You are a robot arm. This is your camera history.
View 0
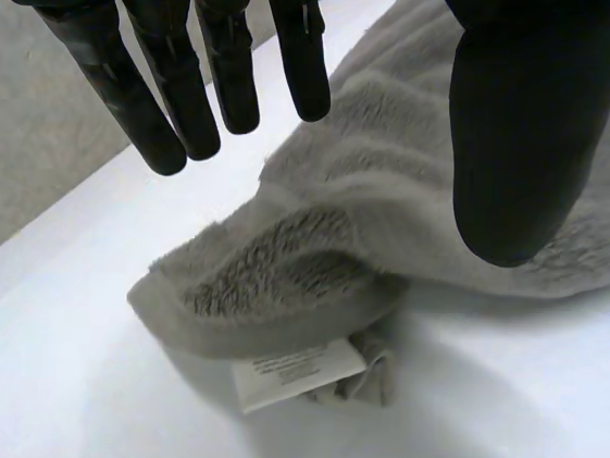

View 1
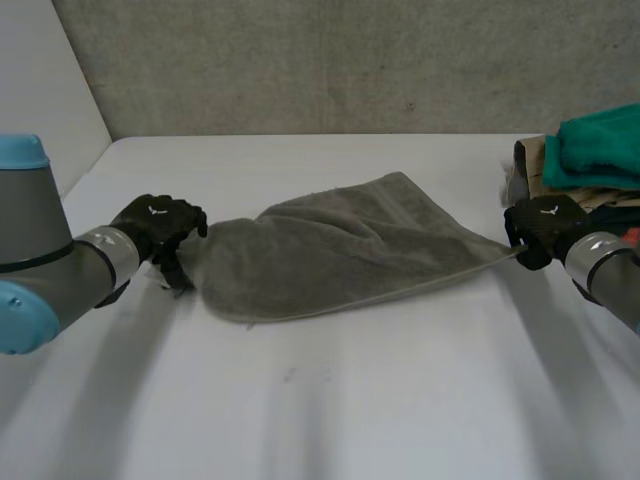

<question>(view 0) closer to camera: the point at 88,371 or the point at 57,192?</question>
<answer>point at 88,371</answer>
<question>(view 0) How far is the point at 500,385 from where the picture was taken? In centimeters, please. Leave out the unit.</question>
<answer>14.0</answer>
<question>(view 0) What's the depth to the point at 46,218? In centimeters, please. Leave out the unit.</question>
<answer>53.4</answer>
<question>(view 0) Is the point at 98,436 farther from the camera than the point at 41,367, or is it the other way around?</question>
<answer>point at 41,367</answer>
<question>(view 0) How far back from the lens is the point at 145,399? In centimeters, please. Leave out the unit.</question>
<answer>22.8</answer>
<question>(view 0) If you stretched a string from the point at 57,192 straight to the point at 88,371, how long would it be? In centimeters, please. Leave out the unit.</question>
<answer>37.1</answer>
